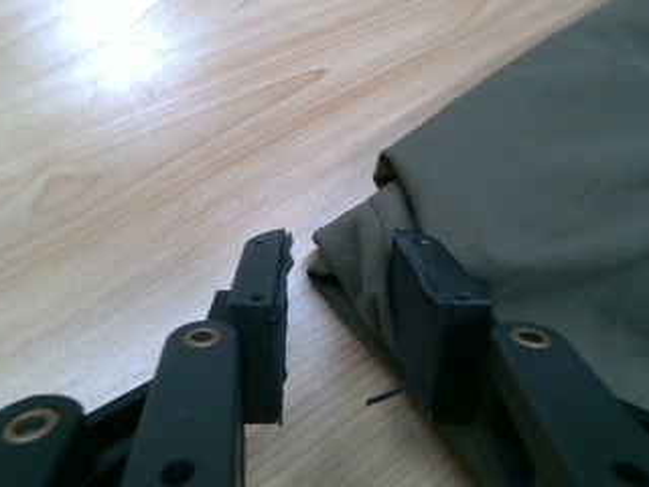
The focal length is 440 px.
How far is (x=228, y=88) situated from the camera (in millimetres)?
162

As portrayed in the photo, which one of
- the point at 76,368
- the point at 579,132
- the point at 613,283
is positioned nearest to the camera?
the point at 76,368

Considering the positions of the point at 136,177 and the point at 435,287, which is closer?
the point at 435,287

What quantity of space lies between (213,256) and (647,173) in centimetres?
16.4

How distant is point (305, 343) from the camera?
0.123 meters

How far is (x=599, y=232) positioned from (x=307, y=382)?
106 mm

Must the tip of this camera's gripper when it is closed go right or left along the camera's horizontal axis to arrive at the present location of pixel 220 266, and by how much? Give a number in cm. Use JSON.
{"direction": "left", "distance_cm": 3.5}

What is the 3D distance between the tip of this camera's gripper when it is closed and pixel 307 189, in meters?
0.044

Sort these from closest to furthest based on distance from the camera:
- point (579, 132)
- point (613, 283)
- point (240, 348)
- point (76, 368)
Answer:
point (240, 348), point (76, 368), point (613, 283), point (579, 132)

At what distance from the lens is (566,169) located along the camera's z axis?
0.547 feet

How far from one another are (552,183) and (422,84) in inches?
2.51

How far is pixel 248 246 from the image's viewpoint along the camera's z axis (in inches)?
3.69

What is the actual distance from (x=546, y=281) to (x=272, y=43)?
13.4 centimetres

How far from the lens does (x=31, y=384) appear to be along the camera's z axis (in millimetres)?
104

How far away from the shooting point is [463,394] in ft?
0.256

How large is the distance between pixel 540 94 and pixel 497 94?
0.063 ft

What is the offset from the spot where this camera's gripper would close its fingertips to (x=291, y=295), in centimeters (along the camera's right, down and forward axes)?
(-1.3, 0.7, 0.0)

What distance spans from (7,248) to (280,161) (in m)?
0.087

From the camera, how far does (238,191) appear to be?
5.59 inches

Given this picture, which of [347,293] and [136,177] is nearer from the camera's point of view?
[347,293]

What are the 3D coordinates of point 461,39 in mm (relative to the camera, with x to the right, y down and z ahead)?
(61, -92, 200)

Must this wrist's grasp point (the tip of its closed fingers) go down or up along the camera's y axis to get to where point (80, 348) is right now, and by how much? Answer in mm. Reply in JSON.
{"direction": "down", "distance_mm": 21}

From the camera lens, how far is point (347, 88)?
0.173 metres

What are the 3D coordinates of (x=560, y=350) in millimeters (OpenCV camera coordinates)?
(36, 16, 69)

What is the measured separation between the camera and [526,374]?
6.4cm

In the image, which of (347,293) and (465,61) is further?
(465,61)

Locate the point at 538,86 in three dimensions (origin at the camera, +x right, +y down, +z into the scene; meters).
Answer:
(0.088, -0.065, 0.185)
